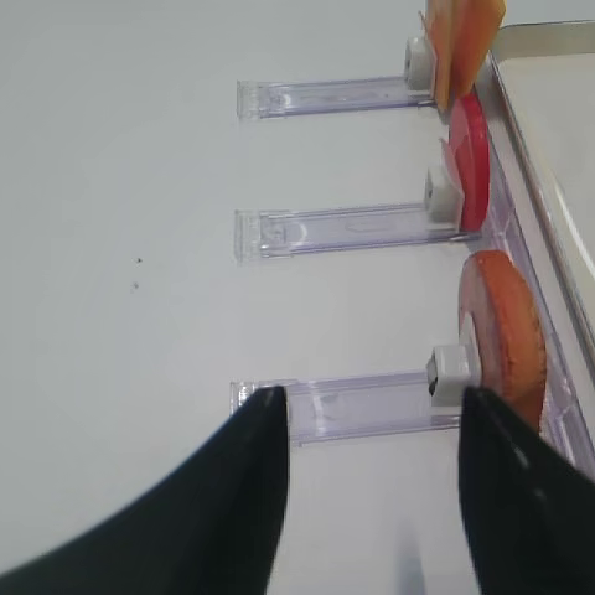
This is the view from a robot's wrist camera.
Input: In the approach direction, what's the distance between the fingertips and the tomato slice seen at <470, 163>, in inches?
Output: 9.6 in.
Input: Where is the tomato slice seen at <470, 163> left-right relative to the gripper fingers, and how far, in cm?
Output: 5.9 cm right.
